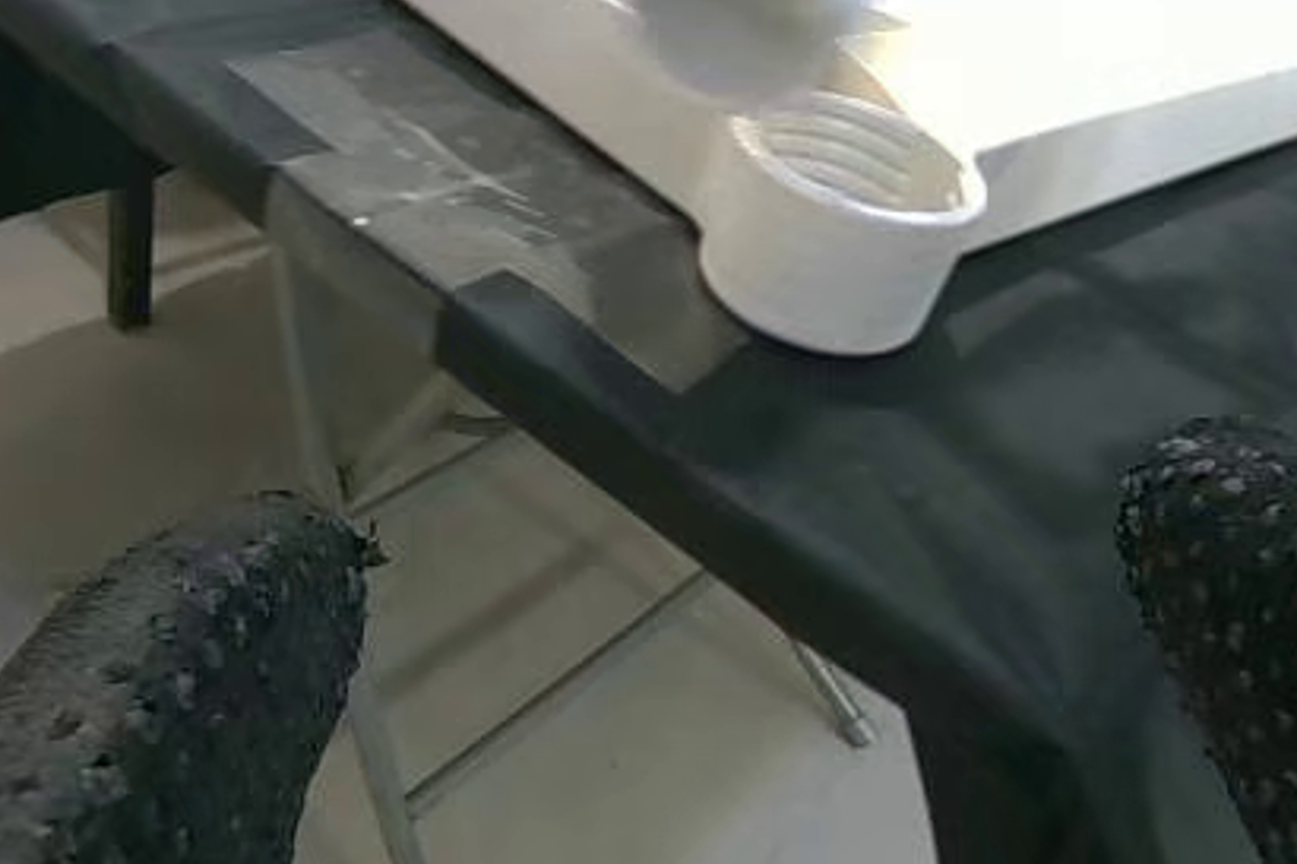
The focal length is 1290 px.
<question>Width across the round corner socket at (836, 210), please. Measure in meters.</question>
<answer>Maybe 0.05 meters.</answer>
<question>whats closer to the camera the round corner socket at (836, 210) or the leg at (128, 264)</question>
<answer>The round corner socket is closer.</answer>
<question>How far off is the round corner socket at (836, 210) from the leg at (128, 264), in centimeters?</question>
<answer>My estimate is 115 centimeters.</answer>
